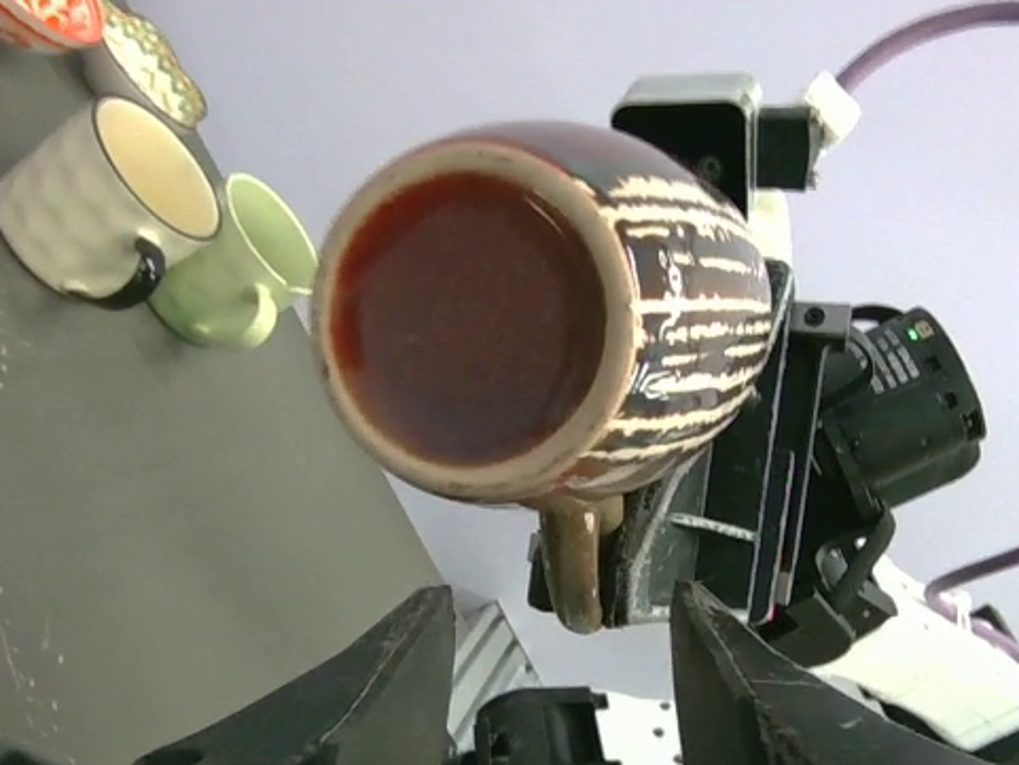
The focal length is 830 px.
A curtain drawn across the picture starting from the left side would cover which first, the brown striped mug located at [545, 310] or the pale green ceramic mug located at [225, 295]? The pale green ceramic mug.
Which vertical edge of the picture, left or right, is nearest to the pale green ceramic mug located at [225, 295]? Left.
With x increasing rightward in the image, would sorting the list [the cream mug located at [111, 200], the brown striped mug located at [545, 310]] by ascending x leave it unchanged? Yes.
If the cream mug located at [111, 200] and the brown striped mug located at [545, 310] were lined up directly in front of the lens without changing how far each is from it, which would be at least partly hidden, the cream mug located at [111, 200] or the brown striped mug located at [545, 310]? The cream mug.
